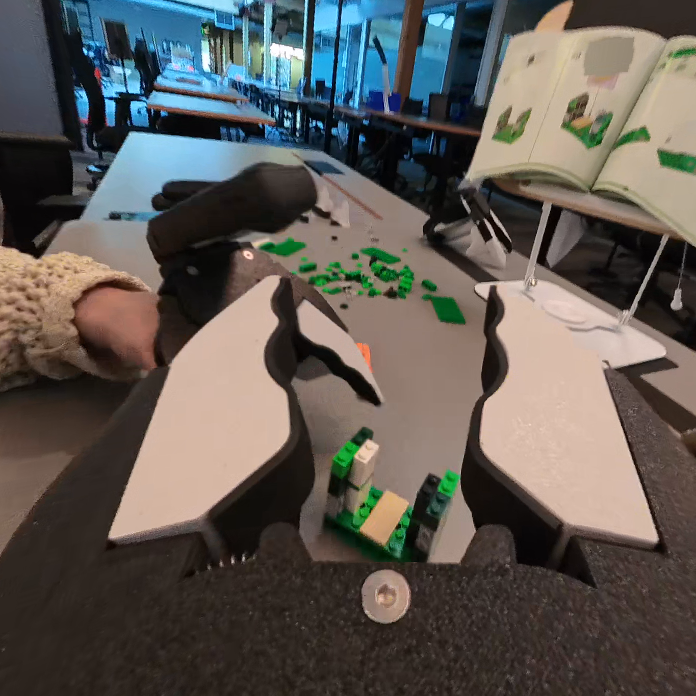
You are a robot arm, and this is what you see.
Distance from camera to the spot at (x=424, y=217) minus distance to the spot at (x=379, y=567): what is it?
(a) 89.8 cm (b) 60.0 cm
(a)
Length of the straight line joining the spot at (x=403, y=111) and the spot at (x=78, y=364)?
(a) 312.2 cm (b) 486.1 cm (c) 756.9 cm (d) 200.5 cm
(b)
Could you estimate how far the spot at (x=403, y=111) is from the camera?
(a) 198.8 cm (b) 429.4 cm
(b)
